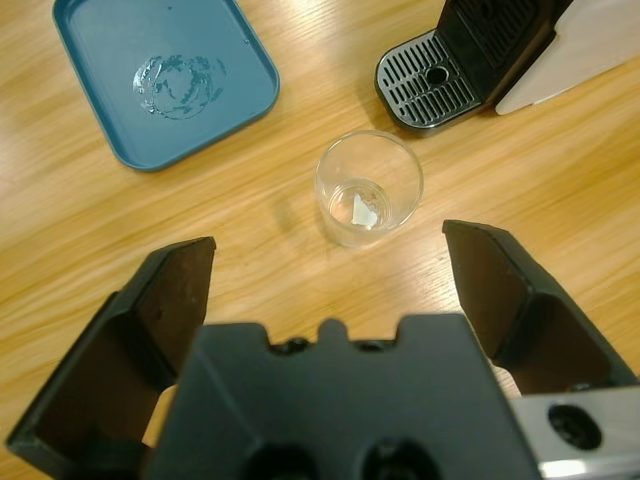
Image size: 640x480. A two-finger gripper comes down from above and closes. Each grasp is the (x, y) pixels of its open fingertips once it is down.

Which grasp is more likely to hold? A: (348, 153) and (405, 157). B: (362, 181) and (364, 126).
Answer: B

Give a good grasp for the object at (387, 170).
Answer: [[310, 168], [422, 212]]

